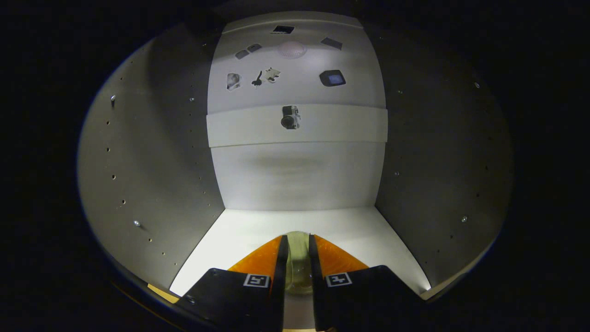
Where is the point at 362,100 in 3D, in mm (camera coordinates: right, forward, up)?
(114, 228, 148)

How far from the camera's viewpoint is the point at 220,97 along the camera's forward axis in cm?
22.5

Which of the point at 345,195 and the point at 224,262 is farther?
the point at 345,195

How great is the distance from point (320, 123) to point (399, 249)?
0.28m

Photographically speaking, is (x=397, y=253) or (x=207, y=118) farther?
(x=207, y=118)

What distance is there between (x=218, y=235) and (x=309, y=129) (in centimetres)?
27.3

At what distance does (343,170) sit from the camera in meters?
0.28

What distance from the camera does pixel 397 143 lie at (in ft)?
0.72

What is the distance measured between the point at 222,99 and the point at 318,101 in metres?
0.18

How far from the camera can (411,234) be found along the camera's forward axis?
16.9 cm

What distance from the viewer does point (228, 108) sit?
0.23 m

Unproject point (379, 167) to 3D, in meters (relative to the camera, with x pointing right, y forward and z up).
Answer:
(0.161, 0.274, 0.010)

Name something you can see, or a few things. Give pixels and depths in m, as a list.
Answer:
- white back panel (295, 175): 0.280 m
- bright white cabinet floor (248, 231): 0.247 m

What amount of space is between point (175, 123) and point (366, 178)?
0.35 meters

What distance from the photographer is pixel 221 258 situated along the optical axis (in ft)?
0.57

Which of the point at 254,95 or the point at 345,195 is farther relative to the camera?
the point at 345,195

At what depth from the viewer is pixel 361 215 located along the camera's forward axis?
283 millimetres

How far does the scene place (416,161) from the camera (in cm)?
17.2
